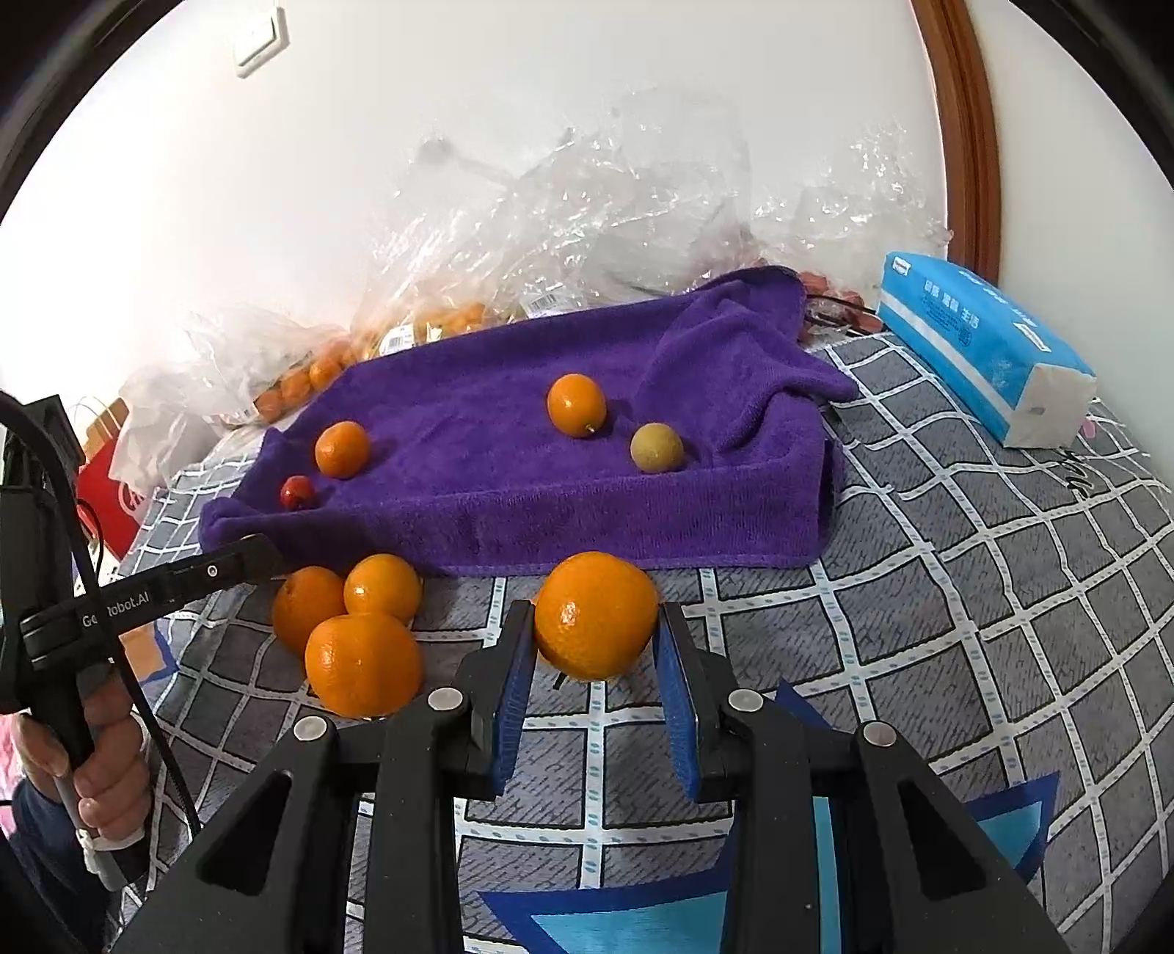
Straight-line distance, the yellow fruit at (596, 604) to the purple towel at (467, 452): 17.8 cm.
The distance from the camera to the yellow fruit at (596, 604) is 10.5 cm.
Edge to edge, the yellow fruit at (596, 604) spans 3.0 cm.
In this image, the depth of the purple towel is roughly 25.8 cm.
